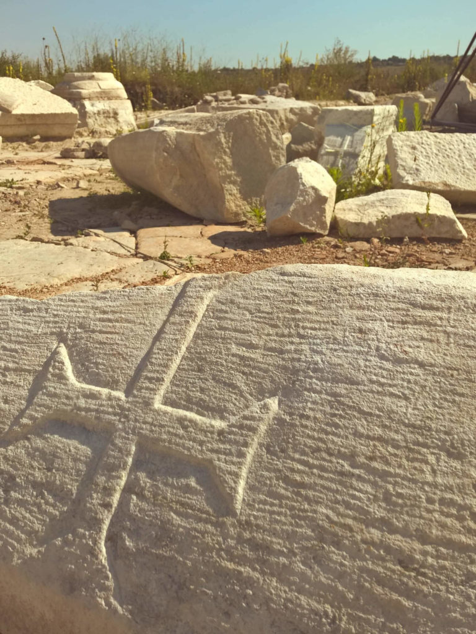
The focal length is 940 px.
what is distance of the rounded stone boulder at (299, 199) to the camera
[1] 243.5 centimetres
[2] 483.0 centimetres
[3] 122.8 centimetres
[2]
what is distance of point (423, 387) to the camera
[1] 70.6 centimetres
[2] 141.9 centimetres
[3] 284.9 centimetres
[3]
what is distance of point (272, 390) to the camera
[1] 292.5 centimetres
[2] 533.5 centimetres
[1]
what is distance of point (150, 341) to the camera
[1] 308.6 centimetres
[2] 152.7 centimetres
[1]
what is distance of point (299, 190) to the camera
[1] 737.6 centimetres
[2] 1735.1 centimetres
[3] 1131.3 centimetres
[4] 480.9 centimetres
[4]
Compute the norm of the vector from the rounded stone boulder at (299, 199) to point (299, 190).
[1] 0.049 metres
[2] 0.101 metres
[1]
